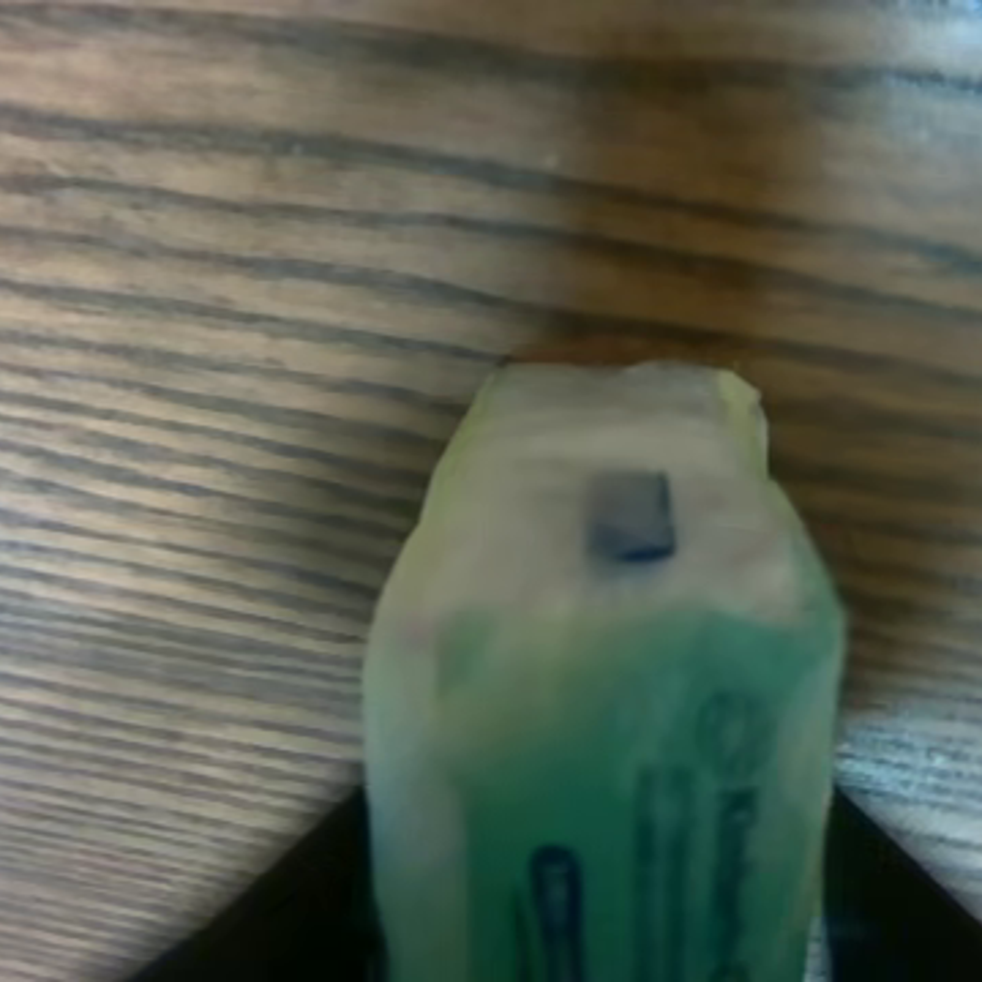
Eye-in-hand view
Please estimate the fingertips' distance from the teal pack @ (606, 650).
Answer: 0.041 m from the fingertips.
